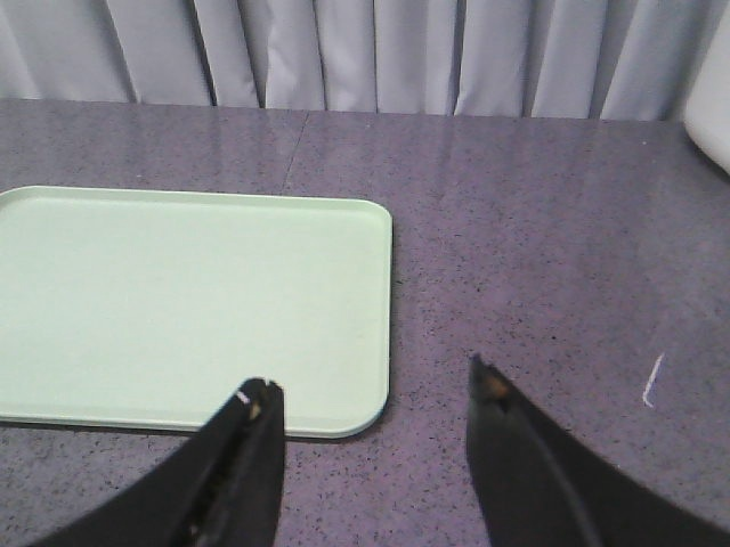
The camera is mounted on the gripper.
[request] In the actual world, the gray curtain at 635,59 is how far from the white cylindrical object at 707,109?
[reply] 11.9 cm
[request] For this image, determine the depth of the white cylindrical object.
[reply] 59.4 cm
